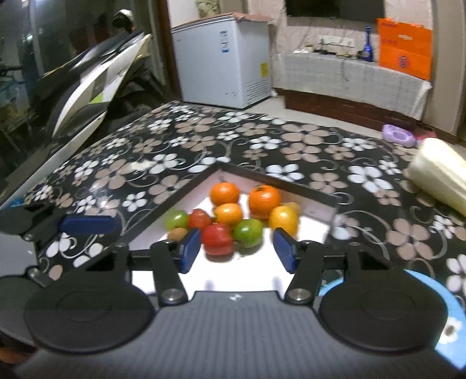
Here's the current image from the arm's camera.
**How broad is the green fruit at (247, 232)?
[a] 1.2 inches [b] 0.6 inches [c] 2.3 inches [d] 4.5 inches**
[a]

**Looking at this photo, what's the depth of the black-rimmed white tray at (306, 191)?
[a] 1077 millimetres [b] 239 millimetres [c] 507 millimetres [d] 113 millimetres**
[b]

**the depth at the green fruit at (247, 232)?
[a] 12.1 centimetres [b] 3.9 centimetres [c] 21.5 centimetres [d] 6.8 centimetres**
[c]

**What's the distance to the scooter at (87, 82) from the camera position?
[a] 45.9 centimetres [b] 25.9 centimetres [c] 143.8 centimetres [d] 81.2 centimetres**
[d]

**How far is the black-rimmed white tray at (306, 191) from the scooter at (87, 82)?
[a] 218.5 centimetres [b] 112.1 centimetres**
[b]

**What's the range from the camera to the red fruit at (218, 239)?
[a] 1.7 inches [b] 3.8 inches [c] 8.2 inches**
[c]

